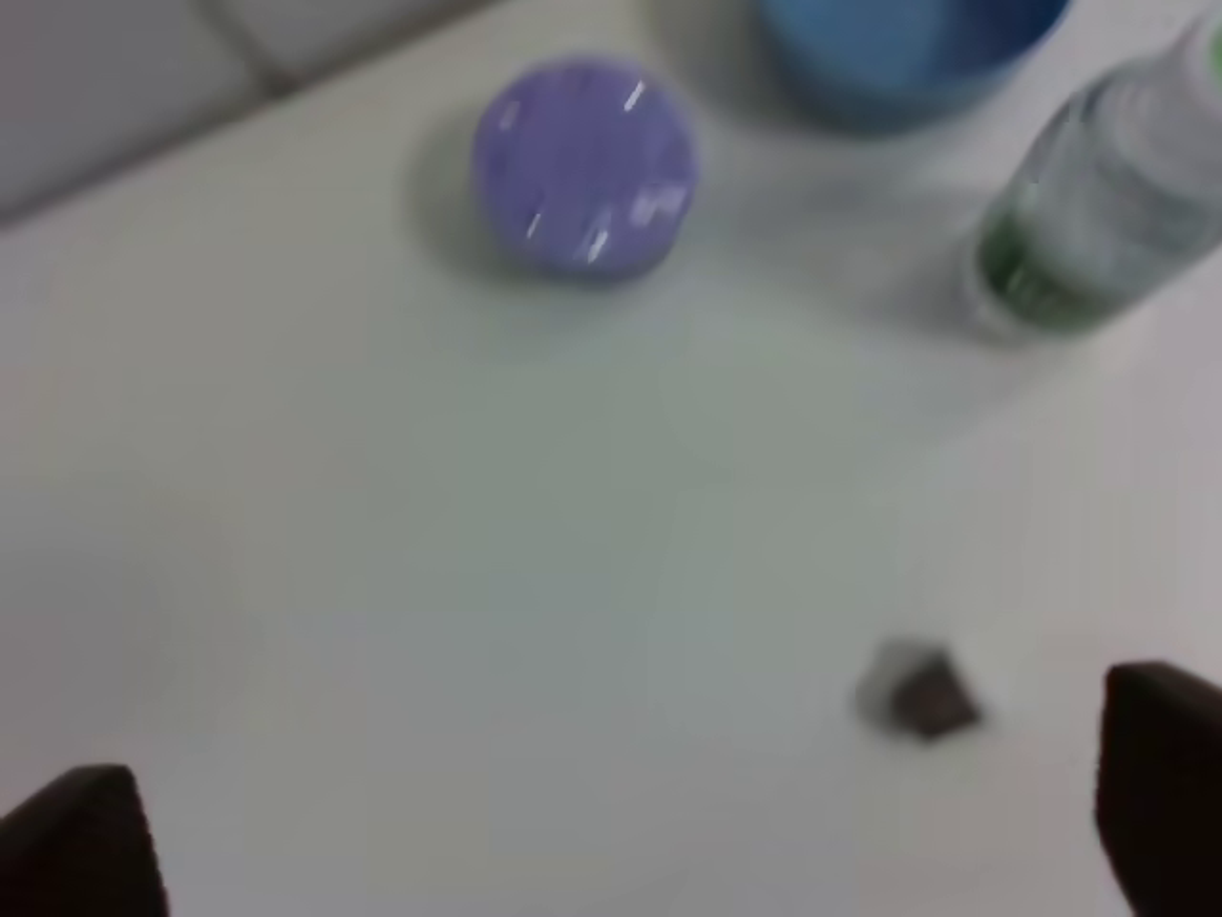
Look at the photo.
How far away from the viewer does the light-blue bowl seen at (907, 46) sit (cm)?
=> The camera is 42.9 centimetres from the light-blue bowl seen at (907, 46).
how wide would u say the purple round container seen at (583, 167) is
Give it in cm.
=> Something like 7.3 centimetres.
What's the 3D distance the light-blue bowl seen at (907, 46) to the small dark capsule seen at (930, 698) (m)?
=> Roughly 0.234 metres in a straight line.
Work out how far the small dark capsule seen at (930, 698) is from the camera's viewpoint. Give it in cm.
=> Estimated at 37.7 centimetres.
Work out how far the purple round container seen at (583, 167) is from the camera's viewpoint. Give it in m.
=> It's roughly 0.374 metres from the lens.
